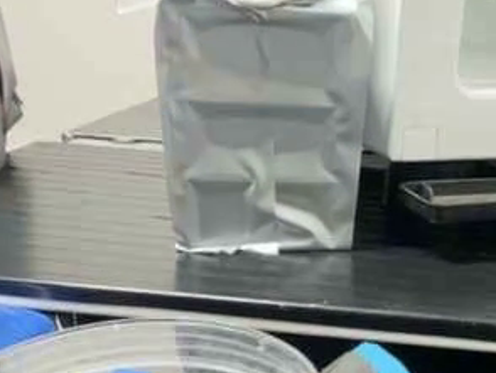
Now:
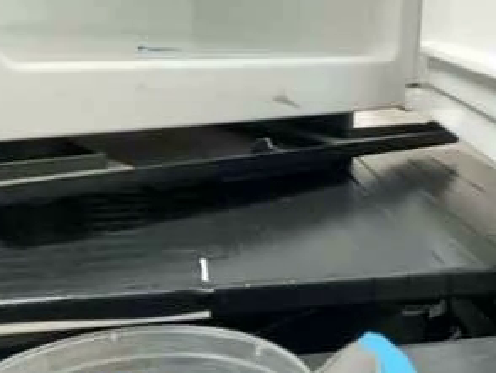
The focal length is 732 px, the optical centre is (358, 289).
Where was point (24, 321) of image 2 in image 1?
[477, 339]
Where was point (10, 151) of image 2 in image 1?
[438, 167]
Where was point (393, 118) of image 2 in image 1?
out of view
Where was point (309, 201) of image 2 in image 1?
out of view
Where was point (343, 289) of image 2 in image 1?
out of view
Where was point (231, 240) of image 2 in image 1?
out of view
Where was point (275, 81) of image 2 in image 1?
out of view
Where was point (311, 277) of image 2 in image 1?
out of view
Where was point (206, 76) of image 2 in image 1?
out of view
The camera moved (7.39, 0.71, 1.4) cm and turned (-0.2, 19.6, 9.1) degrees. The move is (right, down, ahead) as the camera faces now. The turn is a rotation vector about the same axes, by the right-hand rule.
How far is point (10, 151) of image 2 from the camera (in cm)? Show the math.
Same point in image 1: (438, 167)
Lens distortion: too large to triangulate
Estimated depth ≈ 38.4 cm
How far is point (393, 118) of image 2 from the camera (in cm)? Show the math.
Same point in image 1: out of view, so can't triangulate
Estimated depth ≈ 53.5 cm
